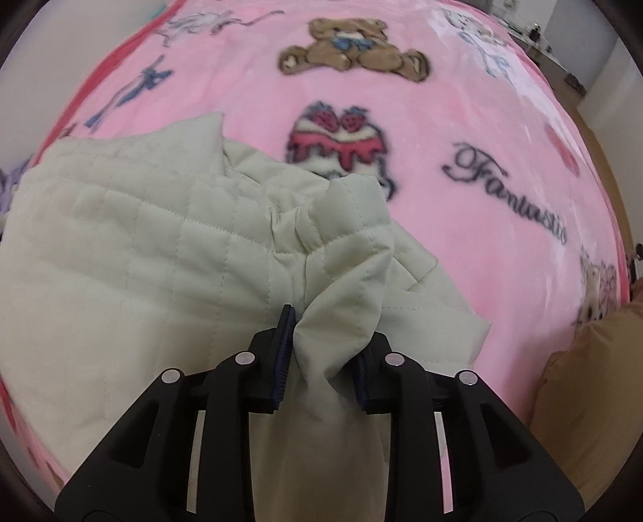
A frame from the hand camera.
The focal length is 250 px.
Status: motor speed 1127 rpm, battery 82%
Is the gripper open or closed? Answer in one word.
Open
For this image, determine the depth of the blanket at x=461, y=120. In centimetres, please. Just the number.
19.2
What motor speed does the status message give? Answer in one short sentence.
The motor speed is 1127 rpm.
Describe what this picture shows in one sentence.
A black two-fingered gripper is at a bunched-up, cream-coloured quilted cloth lying on a pink blanket printed with teddy bears and a strawberry-topped cake.
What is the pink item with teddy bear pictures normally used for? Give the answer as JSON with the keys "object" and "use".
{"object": "blanket", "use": "keeping warm"}
